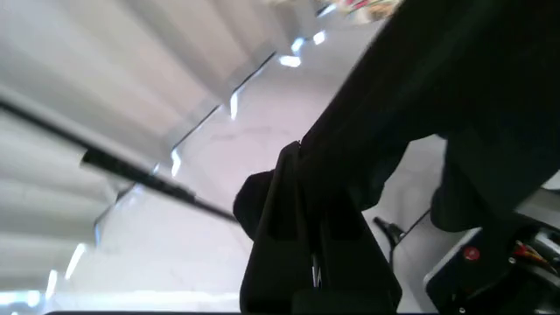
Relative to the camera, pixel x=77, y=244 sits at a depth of 1.296 m.
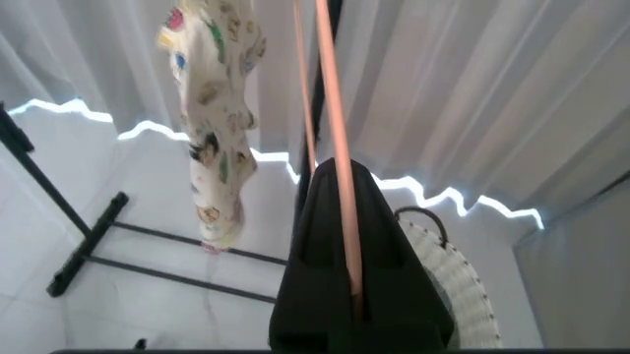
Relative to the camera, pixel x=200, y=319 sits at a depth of 1.044 m.
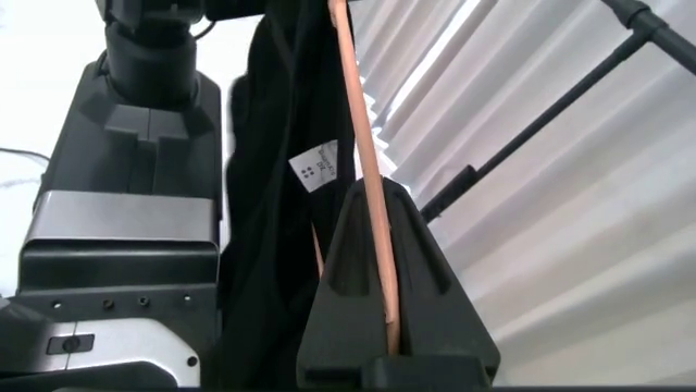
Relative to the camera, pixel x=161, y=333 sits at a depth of 0.285 m.
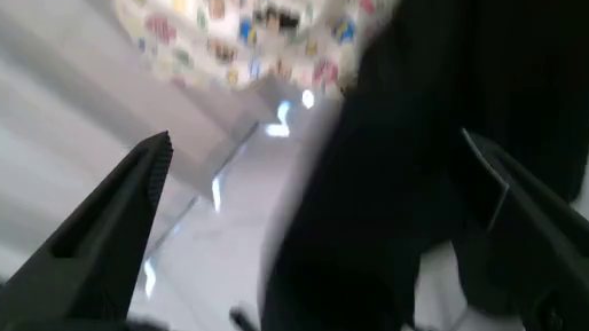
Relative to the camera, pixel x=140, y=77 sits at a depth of 1.135 m.
